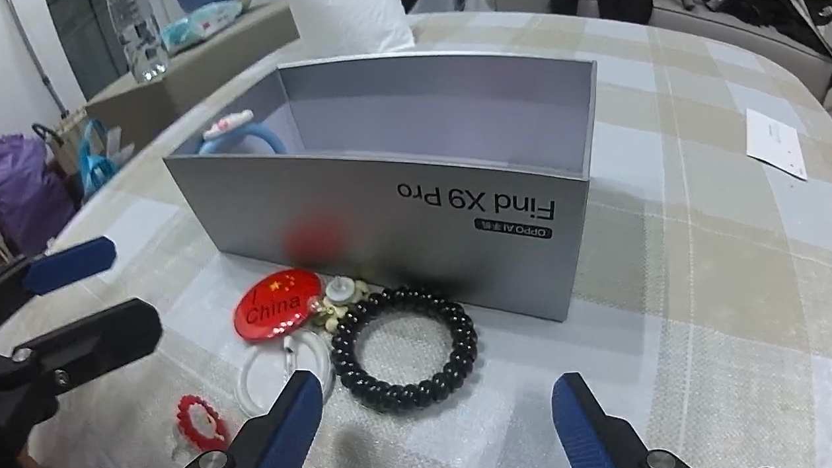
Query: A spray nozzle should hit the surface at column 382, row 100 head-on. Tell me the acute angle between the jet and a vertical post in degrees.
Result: 89
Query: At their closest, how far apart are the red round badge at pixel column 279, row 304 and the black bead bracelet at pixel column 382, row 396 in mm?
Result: 14
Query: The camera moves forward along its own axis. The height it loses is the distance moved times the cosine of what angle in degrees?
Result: 48
